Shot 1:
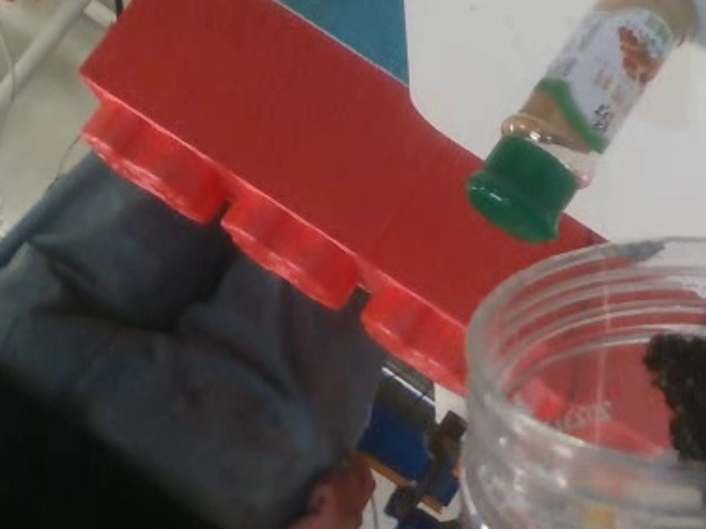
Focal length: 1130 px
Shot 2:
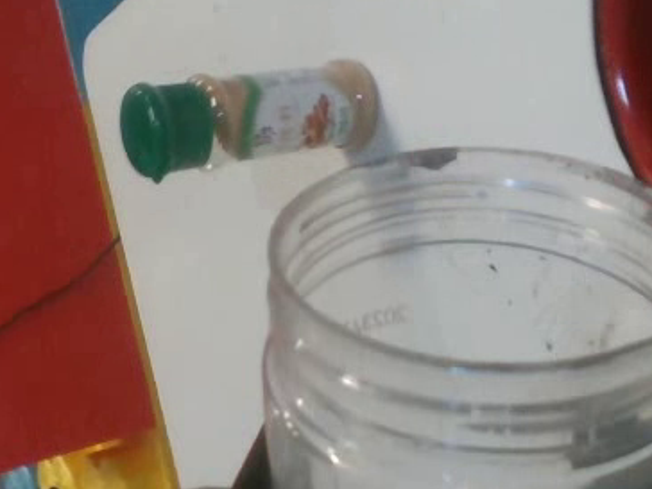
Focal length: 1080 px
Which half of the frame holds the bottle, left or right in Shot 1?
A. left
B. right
B. right
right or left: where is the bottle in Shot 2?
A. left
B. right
A. left
